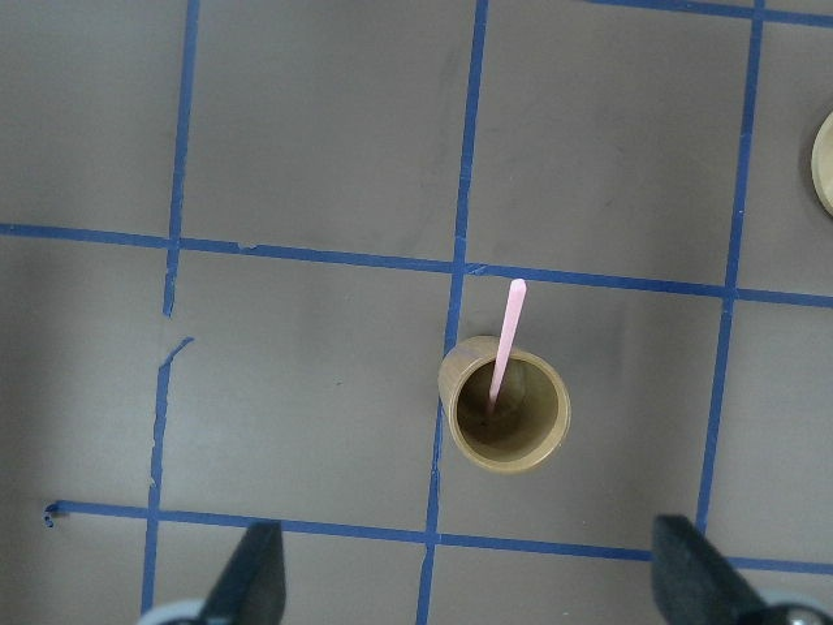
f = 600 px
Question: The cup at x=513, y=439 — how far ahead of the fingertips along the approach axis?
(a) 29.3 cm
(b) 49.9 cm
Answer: (a)

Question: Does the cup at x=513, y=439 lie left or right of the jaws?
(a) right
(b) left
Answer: (a)

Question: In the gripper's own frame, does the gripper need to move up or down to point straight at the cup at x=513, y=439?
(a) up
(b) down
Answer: (b)

